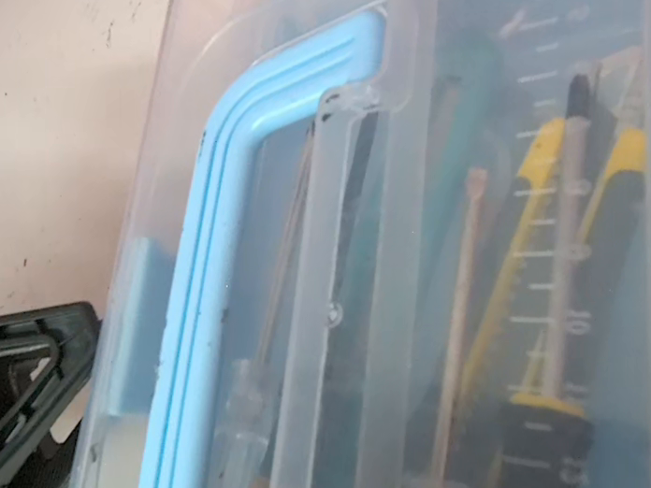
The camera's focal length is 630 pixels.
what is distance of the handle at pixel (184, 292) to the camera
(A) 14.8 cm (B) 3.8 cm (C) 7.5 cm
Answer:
A
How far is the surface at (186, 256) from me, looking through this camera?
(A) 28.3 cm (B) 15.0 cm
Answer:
B
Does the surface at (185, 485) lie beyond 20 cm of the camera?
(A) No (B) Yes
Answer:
A
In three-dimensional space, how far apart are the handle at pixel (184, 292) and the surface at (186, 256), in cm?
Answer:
0.8 cm
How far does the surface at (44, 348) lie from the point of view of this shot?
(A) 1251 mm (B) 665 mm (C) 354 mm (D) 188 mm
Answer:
D
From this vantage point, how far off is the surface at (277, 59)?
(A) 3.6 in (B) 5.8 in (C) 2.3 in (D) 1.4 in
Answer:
B
